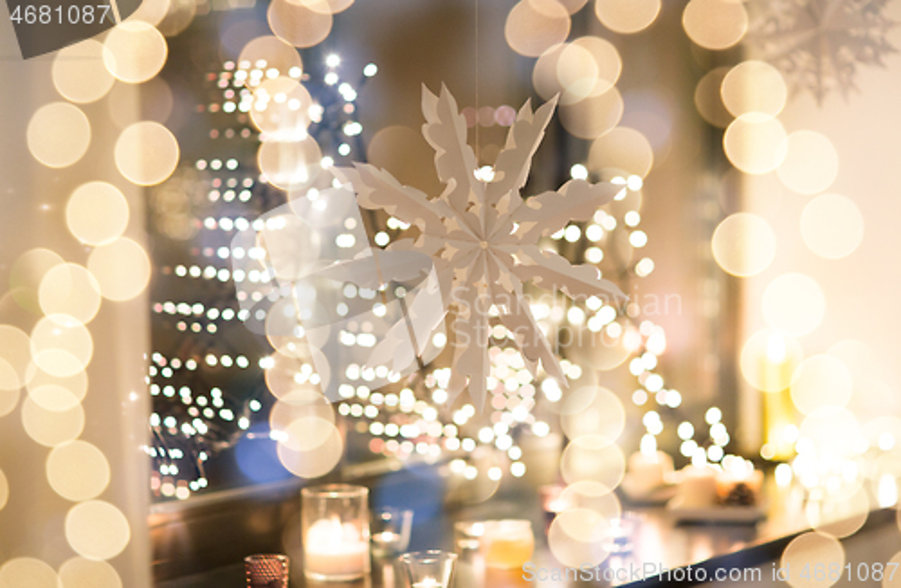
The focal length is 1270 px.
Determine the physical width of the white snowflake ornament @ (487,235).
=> roughly 0.9 ft
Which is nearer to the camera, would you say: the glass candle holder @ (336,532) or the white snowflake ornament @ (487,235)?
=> the white snowflake ornament
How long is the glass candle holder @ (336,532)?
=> roughly 0.4 ft
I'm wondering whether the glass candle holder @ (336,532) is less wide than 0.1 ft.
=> no
